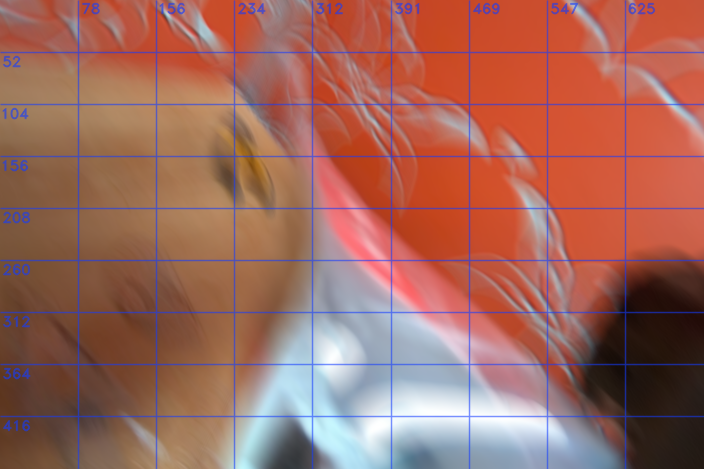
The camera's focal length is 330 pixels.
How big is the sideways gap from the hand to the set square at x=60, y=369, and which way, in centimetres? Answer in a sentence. My estimate is 20.6 cm to the left.
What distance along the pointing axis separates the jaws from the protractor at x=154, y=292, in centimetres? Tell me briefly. Still 20.2 cm.
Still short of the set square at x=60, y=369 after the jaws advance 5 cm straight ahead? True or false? true
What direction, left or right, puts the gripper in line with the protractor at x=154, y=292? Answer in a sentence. Pretty sure it's left.
